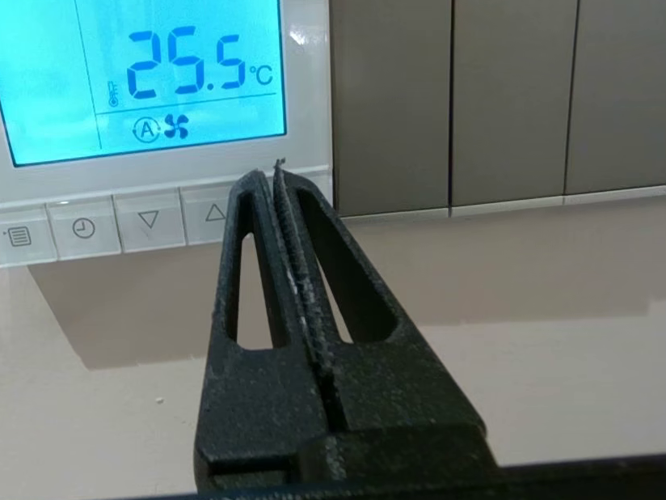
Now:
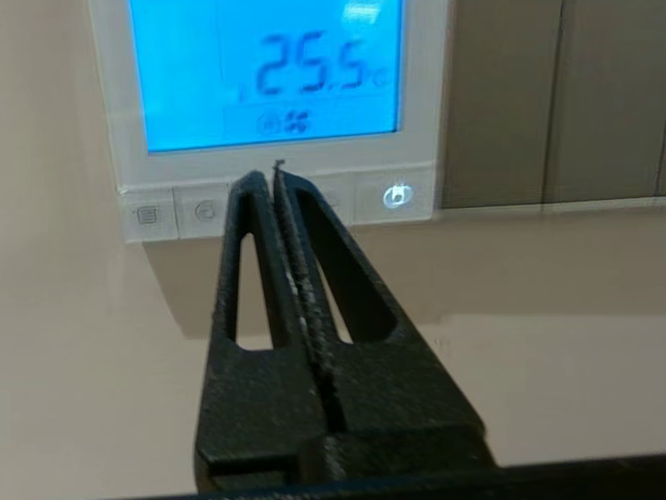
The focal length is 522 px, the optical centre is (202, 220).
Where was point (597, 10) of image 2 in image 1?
[488, 0]
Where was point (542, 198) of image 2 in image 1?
[449, 200]
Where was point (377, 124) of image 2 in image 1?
[265, 126]
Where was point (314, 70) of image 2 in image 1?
[190, 70]
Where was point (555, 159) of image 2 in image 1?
[458, 160]
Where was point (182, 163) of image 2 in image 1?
[53, 176]
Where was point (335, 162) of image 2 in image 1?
[222, 169]
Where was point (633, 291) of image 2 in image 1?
[552, 295]
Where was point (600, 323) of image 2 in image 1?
[522, 329]
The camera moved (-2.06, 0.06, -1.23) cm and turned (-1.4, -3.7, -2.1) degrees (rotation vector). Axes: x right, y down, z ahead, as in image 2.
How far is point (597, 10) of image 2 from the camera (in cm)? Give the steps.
In image 1: (488, 0)
Lens distortion: small
Corrected for the turn = (488, 0) rotated by (1.4, 3.7, 2.1) degrees = (546, -12)
Disparity in x = 546 - 597 = -51 px
Pixels from centre = 546 - 202 = 344 px
Depth = (focal length * move right - pixels from centre * move ahead) / disparity = (522 * (-2.06) - 344 * (-1.23)) / (-51) = (-1075.32 - (-423.12)) / (-51) = -652.2 / (-51) = 12.8 cm
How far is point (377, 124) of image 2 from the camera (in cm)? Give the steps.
In image 1: (265, 126)
Lens distortion: small
Corrected for the turn = (265, 126) rotated by (1.4, 3.7, 2.1) degrees = (304, 115)
Disparity in x = 304 - 377 = -73 px
Pixels from centre = 304 - 202 = 102 px
Depth = (focal length * move right - pixels from centre * move ahead) / disparity = (522 * (-2.06) - 102 * (-1.23)) / (-73) = (-1075.32 - (-125.46)) / (-73) = -949.86 / (-73) = 13.0 cm
